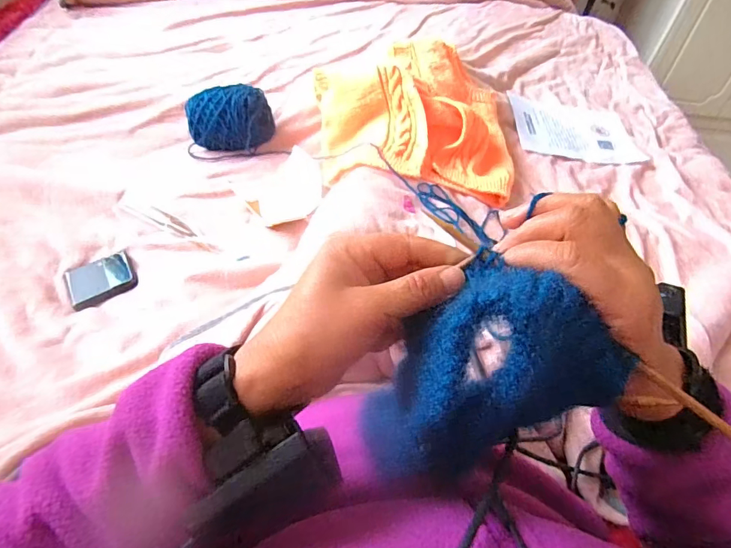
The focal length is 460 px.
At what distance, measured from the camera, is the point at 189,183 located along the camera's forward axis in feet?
2.649

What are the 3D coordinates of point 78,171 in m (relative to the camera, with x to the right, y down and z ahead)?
(-0.488, -0.177, 0.809)

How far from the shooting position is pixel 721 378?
583 millimetres

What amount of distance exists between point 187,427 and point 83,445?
2.67 inches

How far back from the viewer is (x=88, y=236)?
735 millimetres

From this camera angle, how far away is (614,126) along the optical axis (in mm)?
1008

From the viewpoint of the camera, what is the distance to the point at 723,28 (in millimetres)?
1652

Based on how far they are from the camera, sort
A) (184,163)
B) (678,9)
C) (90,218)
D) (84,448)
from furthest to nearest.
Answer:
(678,9)
(184,163)
(90,218)
(84,448)

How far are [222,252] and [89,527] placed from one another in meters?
0.514

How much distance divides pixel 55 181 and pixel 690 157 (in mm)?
1253

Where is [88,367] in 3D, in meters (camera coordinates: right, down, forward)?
(-0.343, 0.115, 0.601)

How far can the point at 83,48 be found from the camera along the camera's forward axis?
1066 millimetres

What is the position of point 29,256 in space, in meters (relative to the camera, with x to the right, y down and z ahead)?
(-0.490, -0.028, 0.705)

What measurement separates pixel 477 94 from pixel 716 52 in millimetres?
1558

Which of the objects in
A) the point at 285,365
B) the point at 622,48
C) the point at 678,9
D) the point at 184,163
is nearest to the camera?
the point at 285,365

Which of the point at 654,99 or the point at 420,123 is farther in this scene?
the point at 654,99

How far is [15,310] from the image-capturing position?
65.0cm

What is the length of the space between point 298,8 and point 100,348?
3.474 ft

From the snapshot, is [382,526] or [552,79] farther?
[552,79]

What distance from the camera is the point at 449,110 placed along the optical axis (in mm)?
829

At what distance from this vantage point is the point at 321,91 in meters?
0.885

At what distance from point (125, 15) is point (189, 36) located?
214mm
